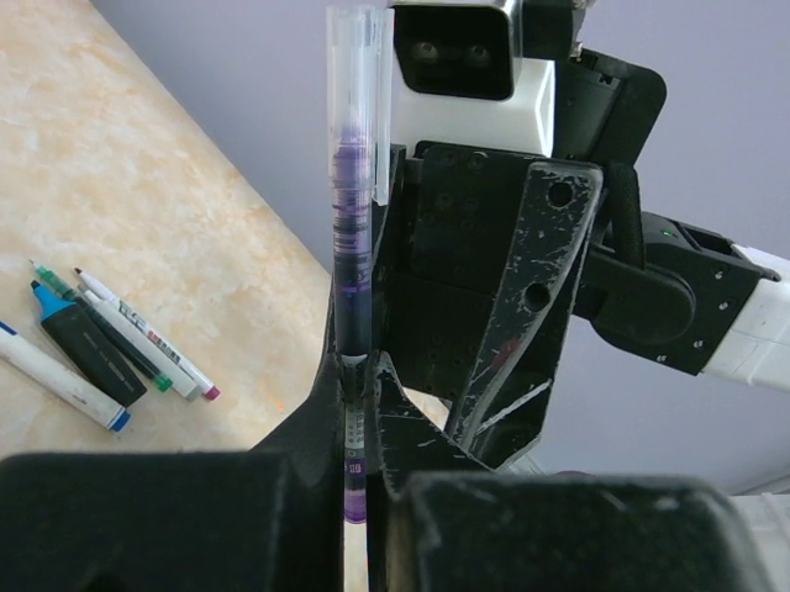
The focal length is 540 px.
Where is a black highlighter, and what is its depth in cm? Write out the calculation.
Pixel: (69, 327)
Edge pixels: (31, 284), (135, 400)
Apparent size = √((135 - 31)² + (400 - 284)²) = 156 px
Real size ≈ 9.8 cm
Distance = focal length × real size / apparent size = 540 × 9.8 / 156 = 33.9 cm
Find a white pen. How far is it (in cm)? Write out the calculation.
Pixel: (187, 387)
Edge pixels: (83, 292), (198, 397)
Apparent size = √((198 - 83)² + (397 - 292)²) = 156 px
Real size ≈ 10.6 cm
Distance = focal length × real size / apparent size = 540 × 10.6 / 156 = 36.7 cm
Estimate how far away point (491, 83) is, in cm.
17.3
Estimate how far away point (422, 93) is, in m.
0.18
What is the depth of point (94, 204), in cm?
42.6
